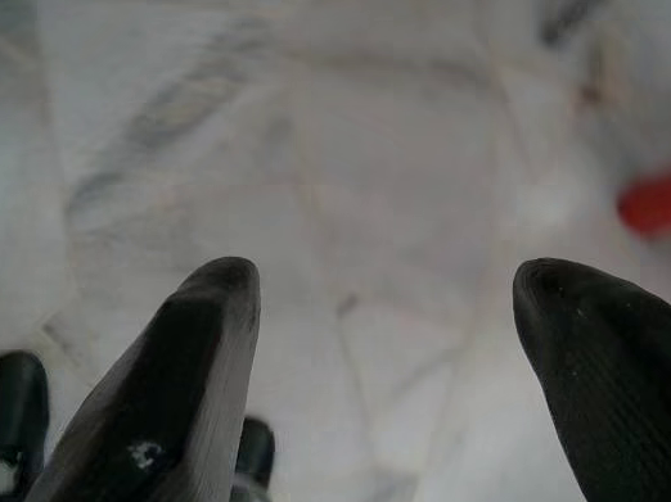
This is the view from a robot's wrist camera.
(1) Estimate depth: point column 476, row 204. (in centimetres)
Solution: 73.5cm.
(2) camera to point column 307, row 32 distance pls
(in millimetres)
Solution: 800mm.
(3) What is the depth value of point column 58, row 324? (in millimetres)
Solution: 633mm.
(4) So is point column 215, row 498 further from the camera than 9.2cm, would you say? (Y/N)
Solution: N.
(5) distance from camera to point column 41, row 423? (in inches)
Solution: 23.2in.
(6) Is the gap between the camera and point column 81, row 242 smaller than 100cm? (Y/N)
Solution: Y.
